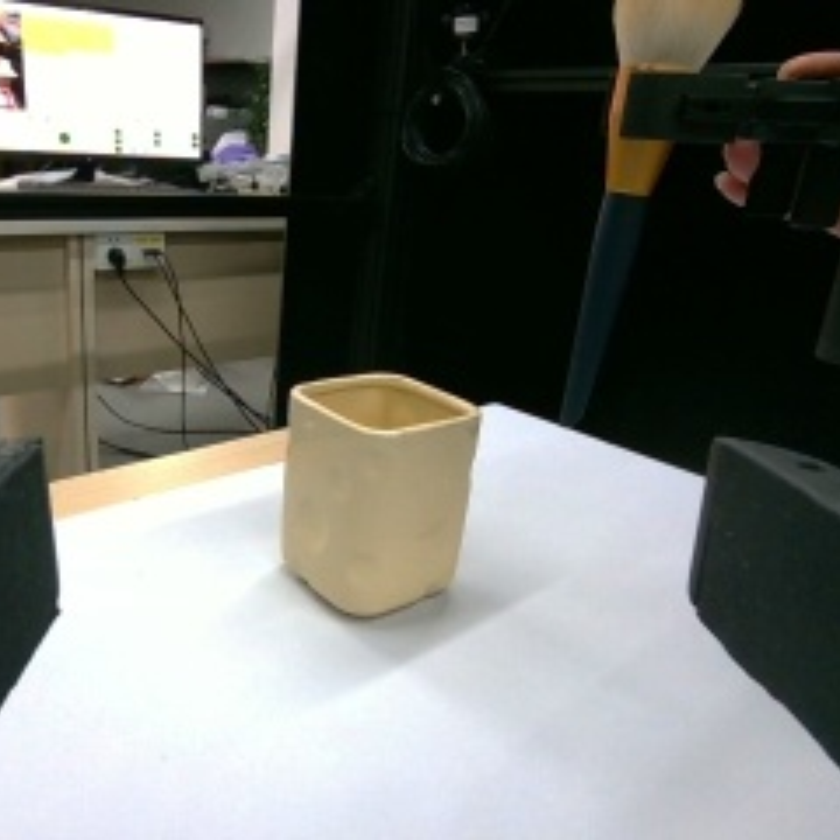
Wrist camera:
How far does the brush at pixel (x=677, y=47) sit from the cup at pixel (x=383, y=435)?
Around 19.4 cm.
